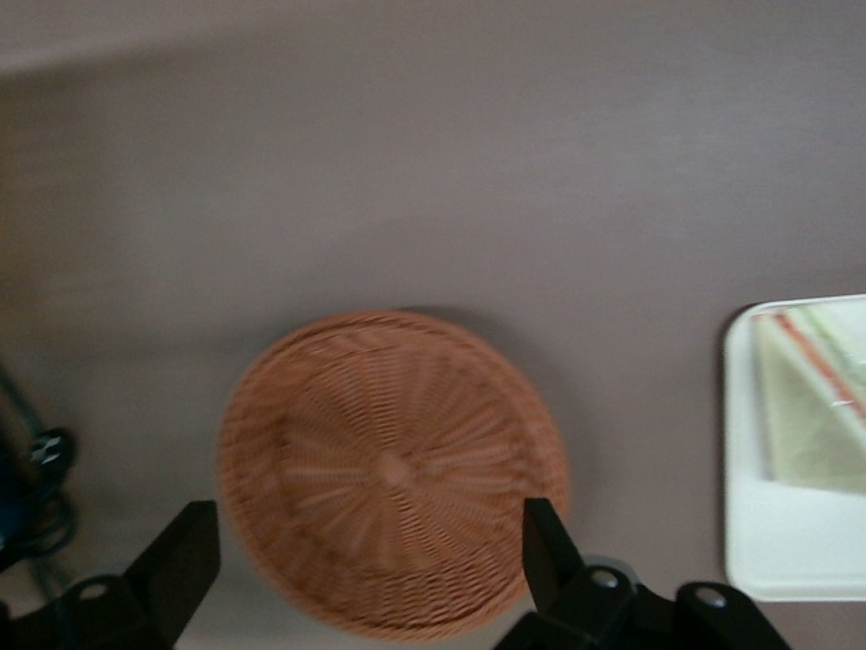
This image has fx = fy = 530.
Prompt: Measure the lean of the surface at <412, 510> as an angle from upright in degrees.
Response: Approx. 88 deg

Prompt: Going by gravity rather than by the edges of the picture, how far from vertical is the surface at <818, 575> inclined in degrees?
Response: Approx. 89 deg

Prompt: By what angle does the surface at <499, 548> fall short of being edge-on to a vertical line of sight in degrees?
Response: Approx. 56 deg

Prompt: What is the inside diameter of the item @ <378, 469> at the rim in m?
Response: Approx. 0.272 metres

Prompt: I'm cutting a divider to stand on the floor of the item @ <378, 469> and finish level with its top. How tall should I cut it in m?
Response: Approx. 0.044 metres

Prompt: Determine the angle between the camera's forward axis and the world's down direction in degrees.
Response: Approx. 13 deg

